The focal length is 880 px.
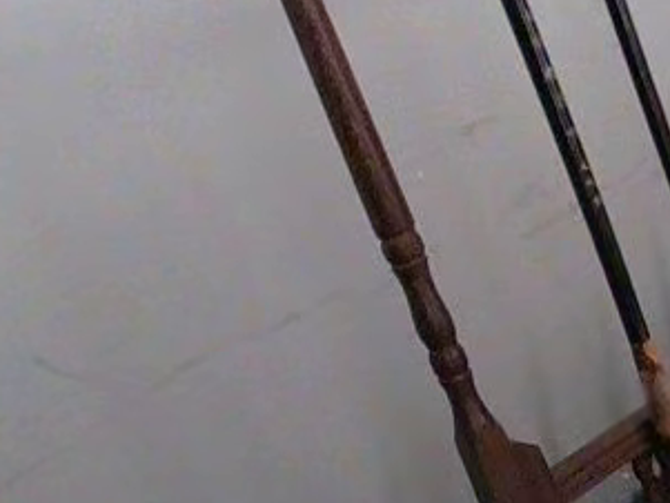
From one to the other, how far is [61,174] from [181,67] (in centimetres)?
6.2

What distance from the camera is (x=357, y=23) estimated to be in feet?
1.21

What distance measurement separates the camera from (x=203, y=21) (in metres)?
0.35

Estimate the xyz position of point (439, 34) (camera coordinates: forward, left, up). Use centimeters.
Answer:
(38.3, -4.6, 9.4)

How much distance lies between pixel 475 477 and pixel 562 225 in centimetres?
19.7

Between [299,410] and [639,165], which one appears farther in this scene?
[639,165]

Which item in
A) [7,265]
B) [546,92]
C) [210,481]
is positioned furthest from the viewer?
[210,481]

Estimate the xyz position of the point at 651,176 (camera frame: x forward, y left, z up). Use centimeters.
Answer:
(42.5, -15.5, 3.7)

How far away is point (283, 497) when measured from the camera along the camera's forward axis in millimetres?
371

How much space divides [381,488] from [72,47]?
22.2 centimetres

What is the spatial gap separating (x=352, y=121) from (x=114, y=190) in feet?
0.51

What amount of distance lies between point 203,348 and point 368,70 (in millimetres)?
134

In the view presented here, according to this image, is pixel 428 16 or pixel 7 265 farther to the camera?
pixel 428 16

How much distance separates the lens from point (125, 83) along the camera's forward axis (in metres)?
0.34

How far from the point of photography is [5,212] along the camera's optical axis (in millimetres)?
331

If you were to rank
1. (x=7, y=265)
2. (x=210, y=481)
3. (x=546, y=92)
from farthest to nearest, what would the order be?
1. (x=210, y=481)
2. (x=7, y=265)
3. (x=546, y=92)

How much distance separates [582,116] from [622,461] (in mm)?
194

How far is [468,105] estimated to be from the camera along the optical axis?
390mm

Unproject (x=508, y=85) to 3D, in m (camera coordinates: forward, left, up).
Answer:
(0.396, -0.078, 0.074)

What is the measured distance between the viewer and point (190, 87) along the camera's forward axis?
1.147 ft

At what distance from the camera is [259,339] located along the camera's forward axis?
0.36m

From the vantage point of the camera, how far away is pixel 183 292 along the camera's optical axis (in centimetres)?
35.3
